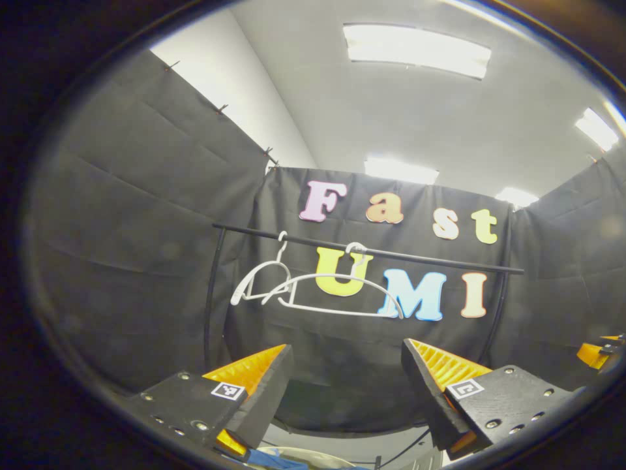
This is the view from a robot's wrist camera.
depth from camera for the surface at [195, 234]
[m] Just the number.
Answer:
1.07
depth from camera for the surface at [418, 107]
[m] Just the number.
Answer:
1.51
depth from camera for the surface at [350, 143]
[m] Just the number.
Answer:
2.44
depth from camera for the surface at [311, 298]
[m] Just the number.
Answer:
1.10
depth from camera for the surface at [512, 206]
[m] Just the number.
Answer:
0.96
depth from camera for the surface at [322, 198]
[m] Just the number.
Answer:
1.37
